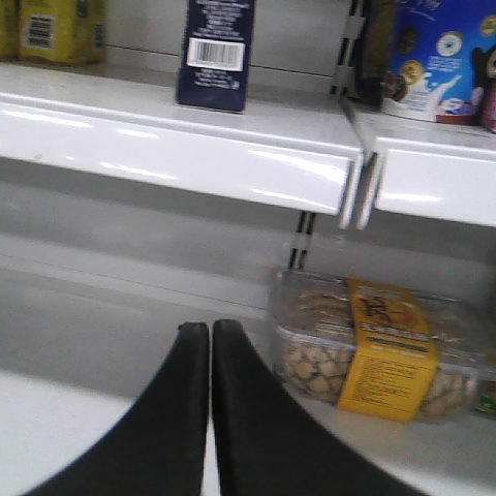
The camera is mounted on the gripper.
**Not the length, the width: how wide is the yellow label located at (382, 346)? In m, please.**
0.074 meters

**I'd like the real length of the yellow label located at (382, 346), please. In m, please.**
0.145 meters

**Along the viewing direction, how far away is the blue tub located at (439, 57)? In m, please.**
0.337 meters

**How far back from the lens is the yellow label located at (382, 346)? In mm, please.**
467 millimeters

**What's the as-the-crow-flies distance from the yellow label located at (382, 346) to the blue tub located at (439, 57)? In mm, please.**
256 millimeters

